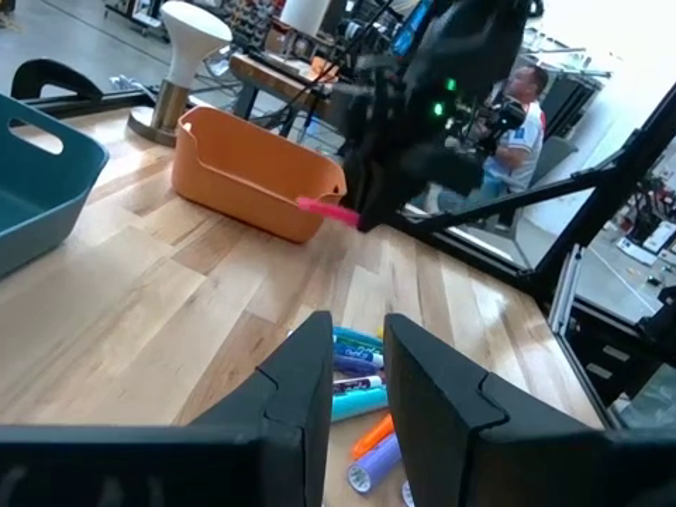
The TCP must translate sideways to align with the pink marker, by 0.7 centimeters left.
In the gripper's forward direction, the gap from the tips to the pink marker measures 36.7 centimeters.
